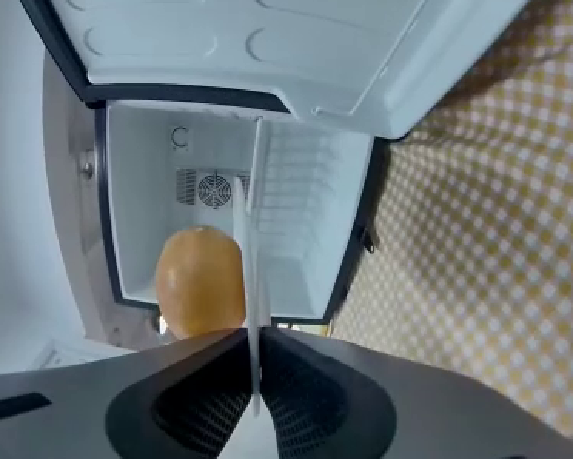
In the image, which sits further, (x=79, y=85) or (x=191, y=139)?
(x=191, y=139)

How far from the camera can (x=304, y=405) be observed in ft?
0.26

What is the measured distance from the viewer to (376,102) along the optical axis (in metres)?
0.26

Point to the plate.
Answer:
(259, 271)

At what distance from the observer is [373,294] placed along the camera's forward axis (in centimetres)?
39.9

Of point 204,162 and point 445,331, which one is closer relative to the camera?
point 445,331

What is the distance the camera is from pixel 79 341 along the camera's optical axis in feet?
4.56

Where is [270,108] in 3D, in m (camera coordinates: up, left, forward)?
(0.151, 0.018, 0.269)

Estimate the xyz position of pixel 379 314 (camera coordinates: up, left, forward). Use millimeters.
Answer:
(-145, -158, 375)

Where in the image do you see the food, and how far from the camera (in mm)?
(199, 281), 123 mm

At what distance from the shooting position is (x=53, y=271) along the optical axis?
1184 mm

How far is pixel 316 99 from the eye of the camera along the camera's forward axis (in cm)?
25.7

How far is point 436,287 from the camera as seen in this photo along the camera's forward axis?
0.27 metres

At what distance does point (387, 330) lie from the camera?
1.151 feet

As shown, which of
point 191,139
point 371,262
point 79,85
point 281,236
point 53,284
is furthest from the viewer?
point 53,284

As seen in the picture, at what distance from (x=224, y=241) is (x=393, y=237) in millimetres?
308

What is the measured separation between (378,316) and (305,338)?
33.5cm

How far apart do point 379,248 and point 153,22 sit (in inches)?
17.33

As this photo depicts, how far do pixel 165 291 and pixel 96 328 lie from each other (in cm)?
227.4
